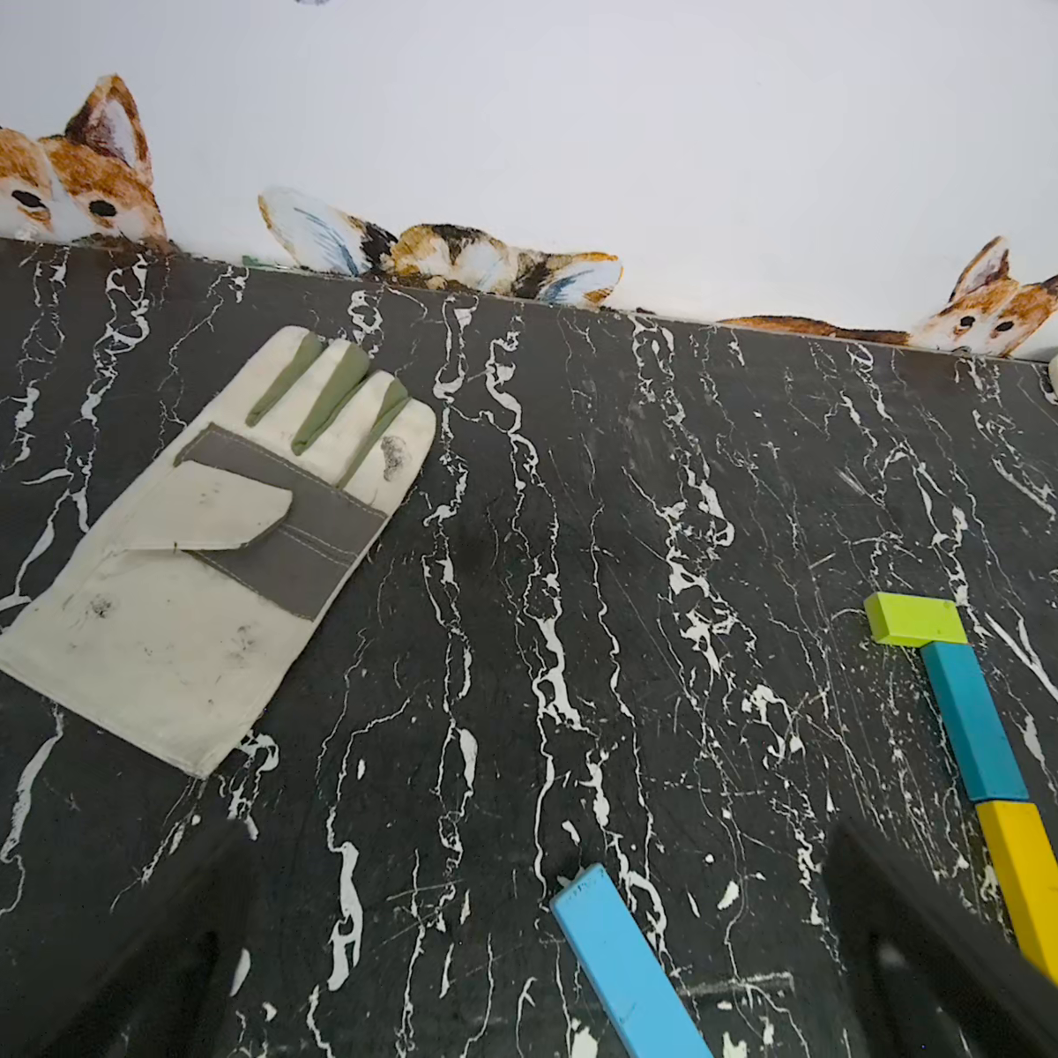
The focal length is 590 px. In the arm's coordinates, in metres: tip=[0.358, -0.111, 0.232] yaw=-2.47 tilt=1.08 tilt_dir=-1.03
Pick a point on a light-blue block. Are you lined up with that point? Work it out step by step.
Light-blue block: pixel (628, 979)
Where the gripper would land, going straight down: (433, 913)
Offset right in the picture ≈ 0.086 m
Offset up in the picture ≈ -0.024 m
Picture right, in the arm's axes = (cos(yaw), sin(yaw)) = (cos(-2.47), sin(-2.47)) = (-0.783, -0.622)
Picture up, in the arm's axes = (-sin(yaw), cos(yaw)) = (0.622, -0.783)
Move = offset right × picture right + offset up × picture up = 0.086 × (-0.783, -0.622) + (-0.024) × (0.622, -0.783) = (-0.082, -0.035) m
Goal = tip + move = (0.358, -0.111) + (-0.082, -0.035) = (0.276, -0.146) m
Distance to move = √((-0.082)² + (-0.035)²) = 0.089 m
Lined up (within 0.02 m)? 0.089 ≥ 0.02, so no
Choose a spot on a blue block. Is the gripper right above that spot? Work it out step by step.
Blue block: pixel (993, 777)
Where the gripper would land, going straight down: (433, 913)
Offset right in the picture ≈ 0.321 m
Offset up in the picture ≈ 0.064 m
Picture right, in the arm's axes = (cos(yaw), sin(yaw)) = (cos(-2.47), sin(-2.47)) = (-0.783, -0.622)
Picture up, in the arm's axes = (-sin(yaw), cos(yaw)) = (0.622, -0.783)
Move = offset right × picture right + offset up × picture up = 0.321 × (-0.783, -0.622) + 0.064 × (0.622, -0.783) = (-0.212, -0.250) m
Goal = tip + move = (0.358, -0.111) + (-0.212, -0.250) = (0.146, -0.361) m
Distance to move = √((-0.212)² + (-0.250)²) = 0.328 m
Lined up (within 0.02 m)? 0.328 ≥ 0.02, so no
